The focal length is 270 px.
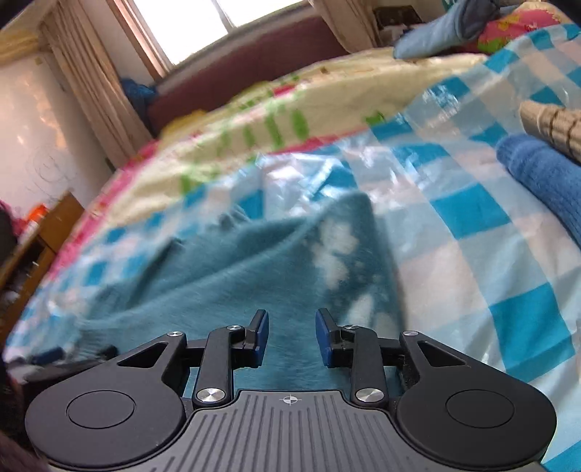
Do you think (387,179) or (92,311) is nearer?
(387,179)

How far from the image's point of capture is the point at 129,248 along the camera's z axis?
1.387 feet

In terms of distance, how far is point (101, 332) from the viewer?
271 millimetres

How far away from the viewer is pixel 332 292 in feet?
0.543

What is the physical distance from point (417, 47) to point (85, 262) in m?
0.934

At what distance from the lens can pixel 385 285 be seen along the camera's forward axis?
15.5cm

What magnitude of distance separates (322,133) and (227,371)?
0.409 metres

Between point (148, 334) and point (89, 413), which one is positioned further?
point (148, 334)

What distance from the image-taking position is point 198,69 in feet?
5.394

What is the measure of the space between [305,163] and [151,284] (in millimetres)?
245

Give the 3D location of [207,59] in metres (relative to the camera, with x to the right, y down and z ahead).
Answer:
(-0.645, -1.466, 1.605)

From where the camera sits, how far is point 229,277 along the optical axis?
0.231 m

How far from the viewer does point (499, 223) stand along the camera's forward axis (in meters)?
0.158

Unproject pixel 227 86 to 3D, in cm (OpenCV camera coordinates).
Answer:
(-45.4, -117.1, 161.3)

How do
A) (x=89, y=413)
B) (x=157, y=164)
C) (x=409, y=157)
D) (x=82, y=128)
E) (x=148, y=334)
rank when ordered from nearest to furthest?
(x=89, y=413) < (x=148, y=334) < (x=409, y=157) < (x=157, y=164) < (x=82, y=128)

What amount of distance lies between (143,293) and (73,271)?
1.022ft

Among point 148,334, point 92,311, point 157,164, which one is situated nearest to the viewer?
point 148,334

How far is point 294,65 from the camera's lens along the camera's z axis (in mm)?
1493

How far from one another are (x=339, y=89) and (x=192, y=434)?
1.527 ft

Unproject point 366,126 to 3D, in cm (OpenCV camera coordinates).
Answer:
(11.1, -18.7, 36.1)

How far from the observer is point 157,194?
523 millimetres

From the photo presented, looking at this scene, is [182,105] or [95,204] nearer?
[95,204]

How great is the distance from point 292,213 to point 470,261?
18.2 centimetres
